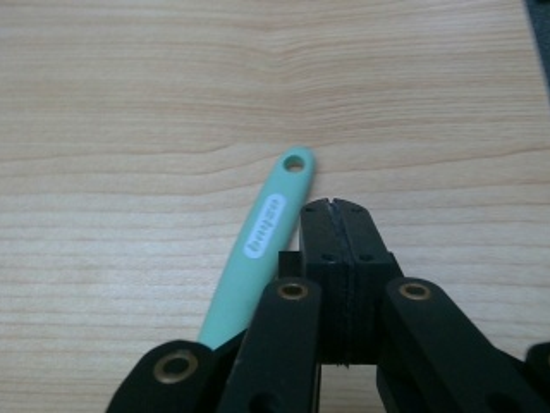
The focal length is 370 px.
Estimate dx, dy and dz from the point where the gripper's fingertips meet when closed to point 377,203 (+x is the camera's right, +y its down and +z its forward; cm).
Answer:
(2.2, -0.7, 2.6)

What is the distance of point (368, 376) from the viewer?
0.103 metres

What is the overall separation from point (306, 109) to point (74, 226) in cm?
10.5

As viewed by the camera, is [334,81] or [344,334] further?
[334,81]

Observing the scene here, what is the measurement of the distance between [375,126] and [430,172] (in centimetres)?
2.9

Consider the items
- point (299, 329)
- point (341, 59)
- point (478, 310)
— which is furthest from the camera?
point (341, 59)

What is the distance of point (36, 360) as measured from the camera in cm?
13.5

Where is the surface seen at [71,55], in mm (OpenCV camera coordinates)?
(-101, -75, 191)

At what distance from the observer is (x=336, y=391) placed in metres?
0.106

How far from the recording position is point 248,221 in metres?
0.134

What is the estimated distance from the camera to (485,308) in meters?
0.118

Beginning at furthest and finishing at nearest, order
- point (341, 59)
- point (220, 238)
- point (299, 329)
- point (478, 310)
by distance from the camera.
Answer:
point (341, 59) → point (220, 238) → point (478, 310) → point (299, 329)

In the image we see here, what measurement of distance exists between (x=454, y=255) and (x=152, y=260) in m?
0.110

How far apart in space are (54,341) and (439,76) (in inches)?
7.14

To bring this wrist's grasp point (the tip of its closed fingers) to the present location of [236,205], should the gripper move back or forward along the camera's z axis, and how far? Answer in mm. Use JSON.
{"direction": "forward", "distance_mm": 35}

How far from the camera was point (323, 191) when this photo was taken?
143mm

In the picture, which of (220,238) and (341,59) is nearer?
(220,238)

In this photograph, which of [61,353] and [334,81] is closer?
[61,353]

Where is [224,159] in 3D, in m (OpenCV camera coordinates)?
(-0.020, -0.019, 0.155)

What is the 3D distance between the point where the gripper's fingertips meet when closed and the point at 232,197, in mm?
49

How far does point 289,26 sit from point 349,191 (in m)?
0.091

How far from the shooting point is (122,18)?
0.643ft

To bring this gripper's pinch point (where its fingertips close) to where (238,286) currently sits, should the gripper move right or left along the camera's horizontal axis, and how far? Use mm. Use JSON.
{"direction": "left", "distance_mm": 26}

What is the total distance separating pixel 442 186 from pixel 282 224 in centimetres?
6.4

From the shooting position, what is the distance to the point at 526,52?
6.01 inches

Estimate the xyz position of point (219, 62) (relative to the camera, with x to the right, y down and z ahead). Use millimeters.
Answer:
(-26, -67, 175)

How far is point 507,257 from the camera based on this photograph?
12.3 centimetres
